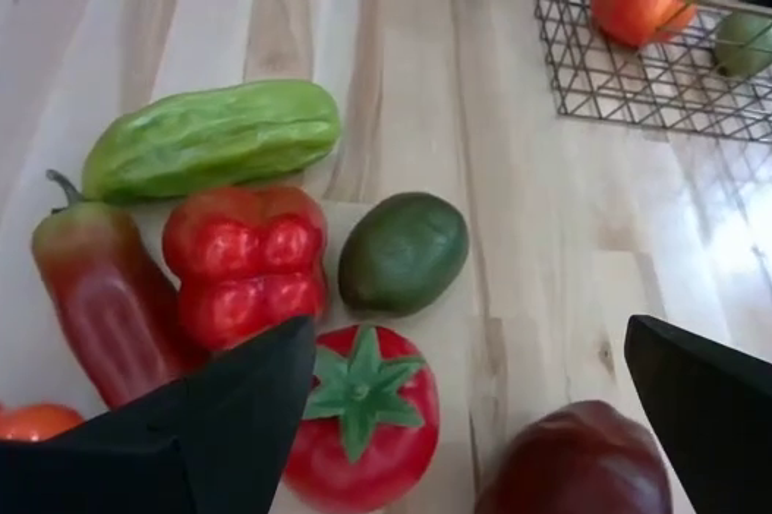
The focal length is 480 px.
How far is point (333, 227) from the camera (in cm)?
26.0
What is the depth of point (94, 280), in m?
0.183
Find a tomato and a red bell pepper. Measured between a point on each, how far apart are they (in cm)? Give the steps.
Tomato: pixel (639, 22), depth: about 36.0 cm
Red bell pepper: pixel (242, 235), depth: about 16.5 cm
Gap in the image plane: about 28.1 cm
Depth gap = 36.0 - 16.5 = 19.5 cm
Total distance = sqrt(gap in the image plane^2 + depth gap^2) = sqrt(28.1^2 + 19.5^2) = 34.2 cm
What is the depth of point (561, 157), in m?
0.325
